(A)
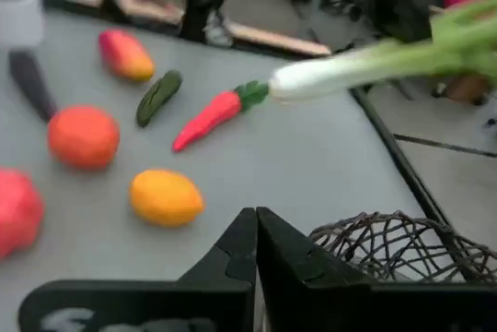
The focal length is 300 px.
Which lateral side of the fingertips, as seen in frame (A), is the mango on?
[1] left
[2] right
1
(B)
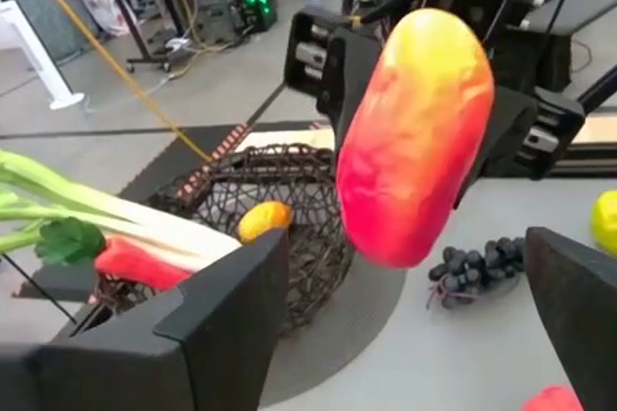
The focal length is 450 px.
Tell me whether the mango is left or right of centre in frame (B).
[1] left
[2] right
2
